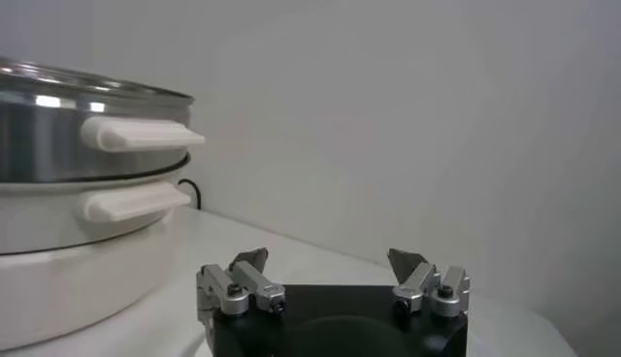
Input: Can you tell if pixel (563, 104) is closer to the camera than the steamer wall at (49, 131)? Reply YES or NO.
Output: NO.
